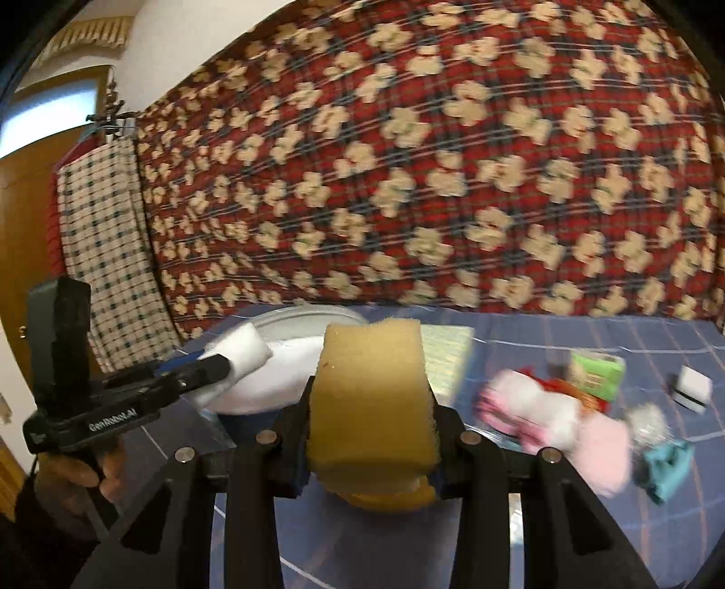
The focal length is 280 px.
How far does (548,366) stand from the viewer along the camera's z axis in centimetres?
30.7

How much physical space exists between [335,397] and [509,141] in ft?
1.42

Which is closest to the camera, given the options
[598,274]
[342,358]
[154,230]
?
[342,358]

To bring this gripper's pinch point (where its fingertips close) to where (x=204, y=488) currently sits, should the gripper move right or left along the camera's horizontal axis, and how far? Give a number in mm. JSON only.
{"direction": "left", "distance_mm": 48}

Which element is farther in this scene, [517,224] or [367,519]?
[517,224]

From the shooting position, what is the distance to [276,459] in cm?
7.0

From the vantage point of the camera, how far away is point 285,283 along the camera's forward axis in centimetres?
65.3

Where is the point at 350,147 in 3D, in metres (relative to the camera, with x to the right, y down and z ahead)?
(-0.027, -0.282, 0.419)

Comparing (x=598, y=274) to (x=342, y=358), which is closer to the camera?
(x=342, y=358)

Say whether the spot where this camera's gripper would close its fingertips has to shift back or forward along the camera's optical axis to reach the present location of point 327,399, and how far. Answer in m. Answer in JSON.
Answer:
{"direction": "back", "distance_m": 0.041}

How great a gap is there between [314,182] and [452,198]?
25.2cm

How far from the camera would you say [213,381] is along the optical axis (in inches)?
6.73

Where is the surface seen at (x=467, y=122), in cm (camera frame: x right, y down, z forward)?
(15.3, -28.7, 32.9)

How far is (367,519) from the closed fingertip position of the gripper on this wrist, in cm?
14.4

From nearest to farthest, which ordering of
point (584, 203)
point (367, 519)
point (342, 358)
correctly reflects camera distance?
point (342, 358) → point (367, 519) → point (584, 203)

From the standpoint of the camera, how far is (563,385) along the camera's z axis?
0.749 ft

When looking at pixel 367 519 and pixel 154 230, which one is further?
pixel 154 230

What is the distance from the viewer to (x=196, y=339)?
1.912 ft

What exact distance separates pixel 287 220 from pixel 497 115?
1.450 feet

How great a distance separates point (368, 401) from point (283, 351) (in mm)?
402

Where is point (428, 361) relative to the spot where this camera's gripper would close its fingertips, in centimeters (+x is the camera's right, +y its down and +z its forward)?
(6.6, 1.6, 15.8)

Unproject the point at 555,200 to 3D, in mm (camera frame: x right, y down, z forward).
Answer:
(299, -177, 337)

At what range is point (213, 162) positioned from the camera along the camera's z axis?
550mm

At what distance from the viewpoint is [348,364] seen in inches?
3.88

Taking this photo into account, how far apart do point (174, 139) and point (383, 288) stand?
2.580 ft

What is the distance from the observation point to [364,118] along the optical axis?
1.258 ft

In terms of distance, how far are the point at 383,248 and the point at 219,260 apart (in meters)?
0.54
